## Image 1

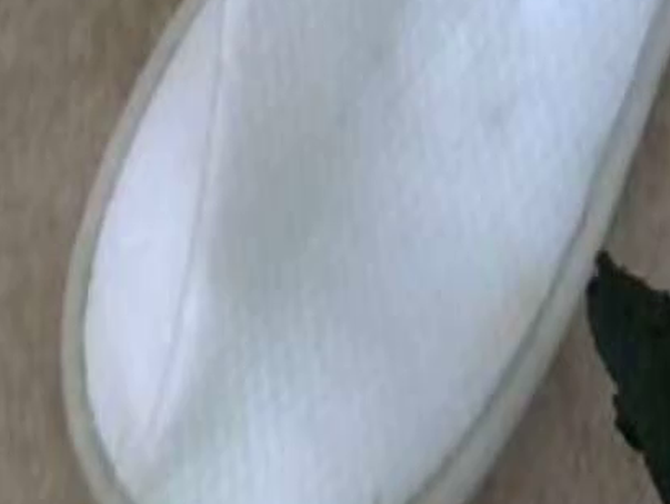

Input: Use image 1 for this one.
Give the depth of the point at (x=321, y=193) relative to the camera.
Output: 0.168 m.
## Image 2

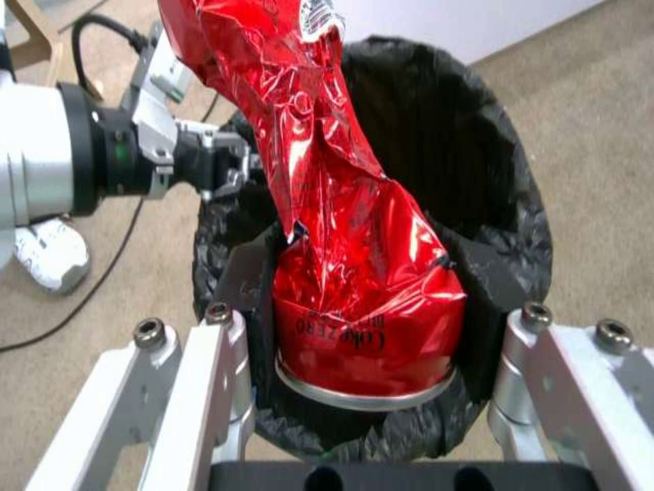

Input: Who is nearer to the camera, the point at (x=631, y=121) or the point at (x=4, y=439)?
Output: The point at (x=4, y=439).
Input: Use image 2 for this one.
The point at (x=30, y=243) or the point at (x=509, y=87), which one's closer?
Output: The point at (x=30, y=243).
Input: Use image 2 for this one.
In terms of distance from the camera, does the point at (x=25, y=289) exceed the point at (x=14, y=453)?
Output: Yes.
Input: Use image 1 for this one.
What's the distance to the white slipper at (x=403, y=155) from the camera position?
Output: 0.168 m.
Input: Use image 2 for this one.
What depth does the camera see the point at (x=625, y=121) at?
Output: 0.726 m.
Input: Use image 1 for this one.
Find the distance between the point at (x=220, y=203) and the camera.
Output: 0.170 m.
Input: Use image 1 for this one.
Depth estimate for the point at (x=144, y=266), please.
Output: 0.178 m.
